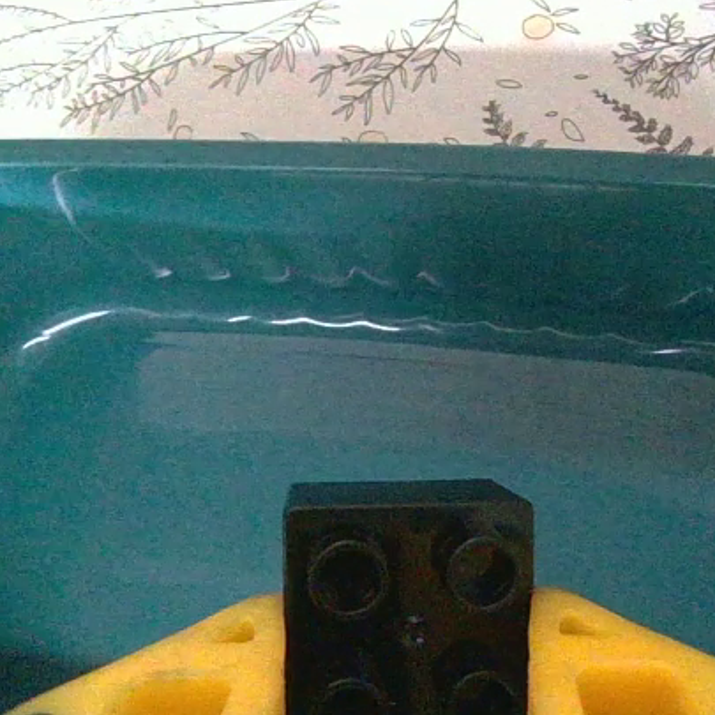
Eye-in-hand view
The answer for where the teal tray seen at (355, 286) is vertically in the image relative to the black brick seen at (410, 617) is up.
Distance to the camera of the teal tray seen at (355, 286), compared with the black brick seen at (410, 617): farther.
